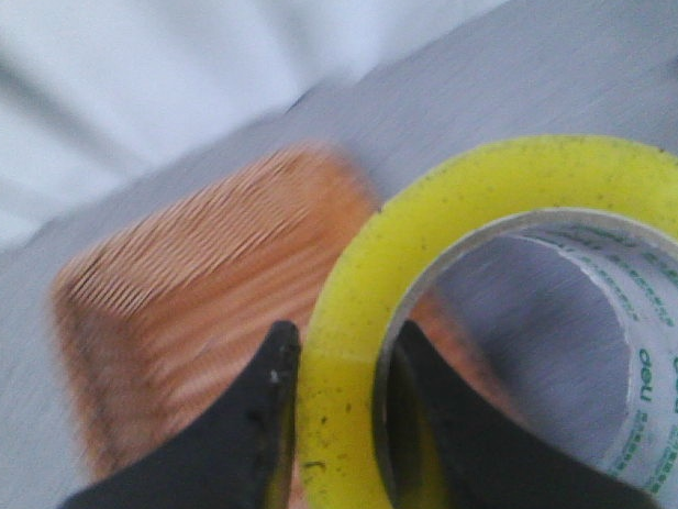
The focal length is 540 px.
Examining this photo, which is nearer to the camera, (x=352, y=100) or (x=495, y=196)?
(x=495, y=196)

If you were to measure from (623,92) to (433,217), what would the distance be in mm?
383

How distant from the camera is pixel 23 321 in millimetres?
446

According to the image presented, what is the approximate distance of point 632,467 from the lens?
133 mm

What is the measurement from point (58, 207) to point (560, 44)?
0.44m

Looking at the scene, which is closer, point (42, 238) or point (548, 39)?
point (548, 39)

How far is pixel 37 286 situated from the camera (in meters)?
0.46

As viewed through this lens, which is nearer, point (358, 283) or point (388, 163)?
point (358, 283)

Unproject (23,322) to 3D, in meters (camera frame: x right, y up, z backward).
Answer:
(-0.254, -0.055, -0.446)

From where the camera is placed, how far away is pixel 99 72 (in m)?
0.37

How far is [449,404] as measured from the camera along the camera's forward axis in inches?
3.15

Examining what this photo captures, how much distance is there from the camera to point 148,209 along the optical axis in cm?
45.6

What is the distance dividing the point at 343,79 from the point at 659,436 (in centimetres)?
39.7

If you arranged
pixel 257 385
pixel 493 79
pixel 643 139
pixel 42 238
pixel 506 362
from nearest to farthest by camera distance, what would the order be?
pixel 257 385
pixel 506 362
pixel 643 139
pixel 493 79
pixel 42 238

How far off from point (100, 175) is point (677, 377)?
1.424 feet

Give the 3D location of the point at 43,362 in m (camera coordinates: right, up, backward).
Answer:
(-0.230, -0.083, -0.431)

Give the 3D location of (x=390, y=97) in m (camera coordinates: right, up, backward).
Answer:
(0.043, 0.132, -0.450)

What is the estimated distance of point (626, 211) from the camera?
0.10 m

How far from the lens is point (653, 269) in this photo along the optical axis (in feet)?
0.38

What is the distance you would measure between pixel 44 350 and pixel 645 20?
0.54 meters

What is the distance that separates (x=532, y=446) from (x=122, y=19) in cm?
35.8

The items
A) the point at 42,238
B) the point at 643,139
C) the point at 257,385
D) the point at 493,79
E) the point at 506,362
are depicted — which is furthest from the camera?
the point at 42,238

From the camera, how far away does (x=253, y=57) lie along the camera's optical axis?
1.337 feet
